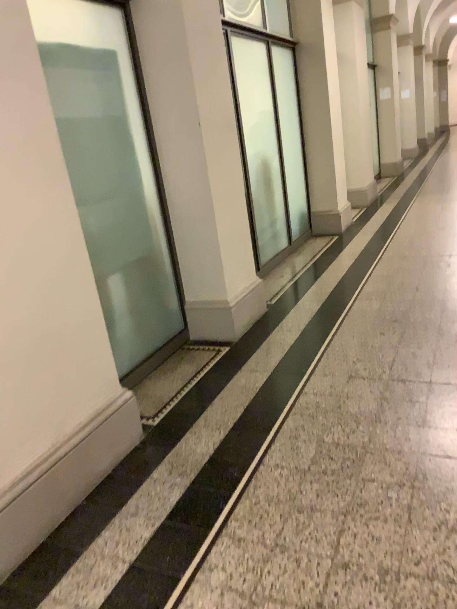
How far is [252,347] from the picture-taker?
11.0ft

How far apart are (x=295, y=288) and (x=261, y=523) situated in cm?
274

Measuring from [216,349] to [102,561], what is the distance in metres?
1.79

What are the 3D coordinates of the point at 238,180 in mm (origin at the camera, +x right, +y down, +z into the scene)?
(75, -832, 3598)

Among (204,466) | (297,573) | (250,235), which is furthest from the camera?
(250,235)

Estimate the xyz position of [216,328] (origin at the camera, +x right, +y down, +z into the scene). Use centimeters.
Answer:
(-7, 21, 349)

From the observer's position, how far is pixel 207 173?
316 cm

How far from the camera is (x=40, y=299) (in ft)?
6.32

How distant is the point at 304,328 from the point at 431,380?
3.49ft

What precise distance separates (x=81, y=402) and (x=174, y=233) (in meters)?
1.54

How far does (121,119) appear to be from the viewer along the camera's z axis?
300 centimetres

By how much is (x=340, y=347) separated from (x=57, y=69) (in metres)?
2.17

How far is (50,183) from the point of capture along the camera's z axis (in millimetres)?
1979

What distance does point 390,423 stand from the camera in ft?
7.42

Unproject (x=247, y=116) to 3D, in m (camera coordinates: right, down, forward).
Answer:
(0.19, -1.67, 4.67)

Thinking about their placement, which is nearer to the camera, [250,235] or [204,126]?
[204,126]

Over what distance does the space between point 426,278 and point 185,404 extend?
7.65 ft

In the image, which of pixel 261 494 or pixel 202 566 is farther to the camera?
pixel 261 494

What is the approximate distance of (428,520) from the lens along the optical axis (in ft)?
5.61

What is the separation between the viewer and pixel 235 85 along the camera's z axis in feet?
14.3

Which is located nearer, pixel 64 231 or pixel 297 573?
pixel 297 573

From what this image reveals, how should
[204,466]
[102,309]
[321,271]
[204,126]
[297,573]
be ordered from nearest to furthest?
[297,573] < [204,466] < [102,309] < [204,126] < [321,271]

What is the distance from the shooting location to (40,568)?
5.73 ft
